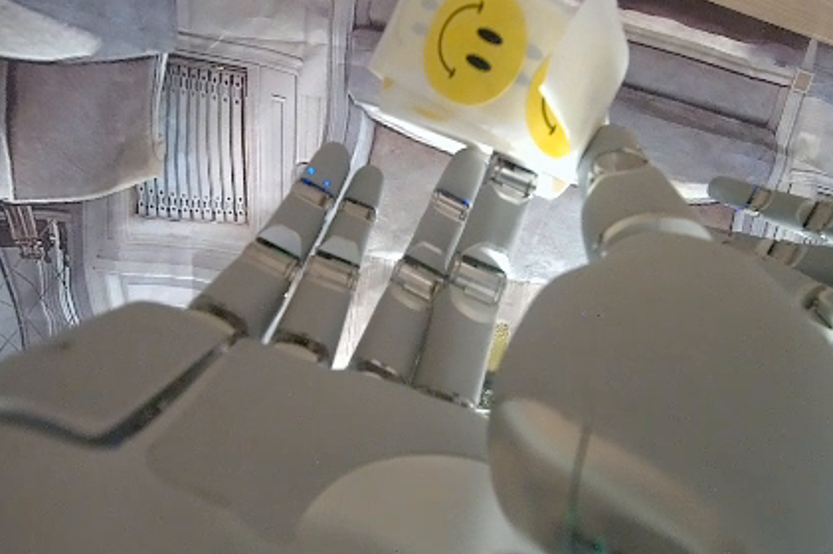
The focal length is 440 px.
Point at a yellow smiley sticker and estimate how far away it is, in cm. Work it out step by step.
Pixel: (475, 44)
Endpoints: (429, 27), (523, 59)
Size in the image = sqrt((523 - 429)^2 + (59 - 27)^2) = 99 px
True size ≈ 2.7 cm
Depth = focal length * true size / size in the image = 440 * 2.7 / 99 = 12.0 cm
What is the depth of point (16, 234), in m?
0.572
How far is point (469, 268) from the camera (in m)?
0.125
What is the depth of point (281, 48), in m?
0.503
